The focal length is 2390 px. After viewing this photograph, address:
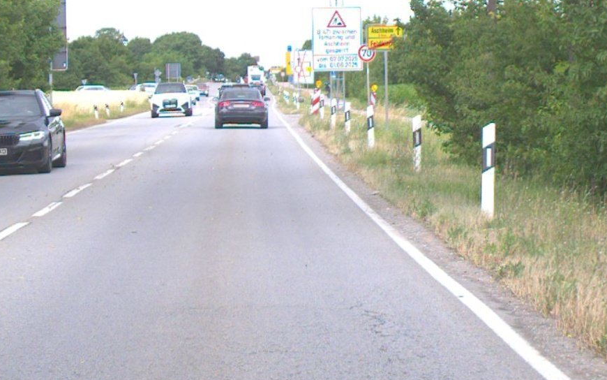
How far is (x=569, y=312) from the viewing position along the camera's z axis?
15.1 meters

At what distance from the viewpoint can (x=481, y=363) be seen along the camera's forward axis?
12928 millimetres

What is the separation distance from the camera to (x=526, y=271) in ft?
58.3

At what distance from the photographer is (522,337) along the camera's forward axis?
1410 centimetres

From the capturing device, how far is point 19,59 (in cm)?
7590

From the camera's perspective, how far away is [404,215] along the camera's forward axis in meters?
26.7

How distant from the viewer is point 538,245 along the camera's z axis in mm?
18833

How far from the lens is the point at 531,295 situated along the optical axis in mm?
16554

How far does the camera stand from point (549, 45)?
1168 inches

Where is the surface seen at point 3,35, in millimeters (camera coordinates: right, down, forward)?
(-8724, -4438, 69266)
